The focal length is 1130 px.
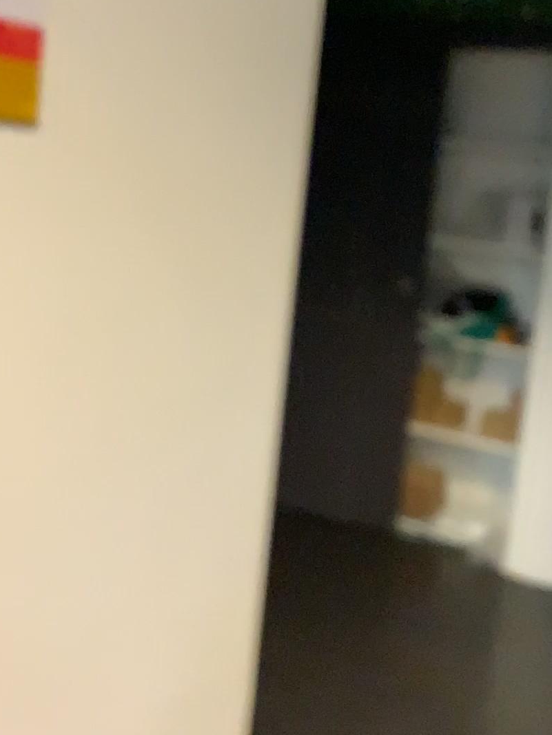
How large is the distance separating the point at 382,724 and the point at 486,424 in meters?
1.90

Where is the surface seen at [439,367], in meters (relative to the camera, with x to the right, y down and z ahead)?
(0.69, 0.00, 4.79)

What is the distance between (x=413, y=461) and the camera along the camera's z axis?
4844 mm

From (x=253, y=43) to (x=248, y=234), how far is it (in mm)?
372

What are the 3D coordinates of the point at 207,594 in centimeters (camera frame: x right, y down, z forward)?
(-14, 47, 237)

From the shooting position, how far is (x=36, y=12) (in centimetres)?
164

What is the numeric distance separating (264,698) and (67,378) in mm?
1612

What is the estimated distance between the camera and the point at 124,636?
213 centimetres

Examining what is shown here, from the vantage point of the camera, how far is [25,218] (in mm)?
1705

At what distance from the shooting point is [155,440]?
211 centimetres

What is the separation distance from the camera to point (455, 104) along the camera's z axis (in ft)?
15.4

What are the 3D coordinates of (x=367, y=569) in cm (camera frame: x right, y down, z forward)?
(35, 77, 436)

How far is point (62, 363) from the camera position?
6.05ft

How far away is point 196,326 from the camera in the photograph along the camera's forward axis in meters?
2.16

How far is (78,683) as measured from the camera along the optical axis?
203cm
